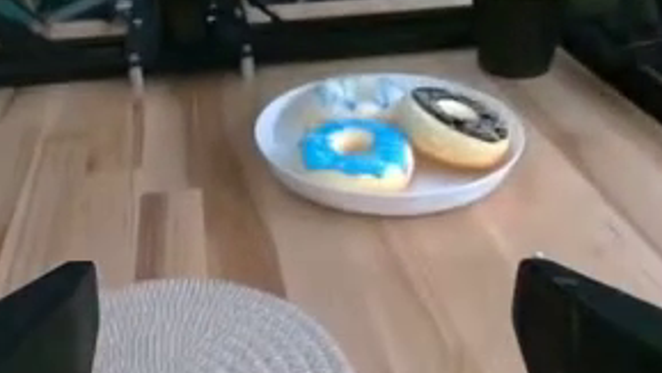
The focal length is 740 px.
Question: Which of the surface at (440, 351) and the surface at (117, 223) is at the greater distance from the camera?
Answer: The surface at (117, 223).

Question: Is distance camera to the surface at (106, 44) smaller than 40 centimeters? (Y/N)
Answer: N.

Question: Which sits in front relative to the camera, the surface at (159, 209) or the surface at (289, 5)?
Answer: The surface at (159, 209).

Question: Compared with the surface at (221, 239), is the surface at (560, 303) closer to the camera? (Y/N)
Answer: Y.

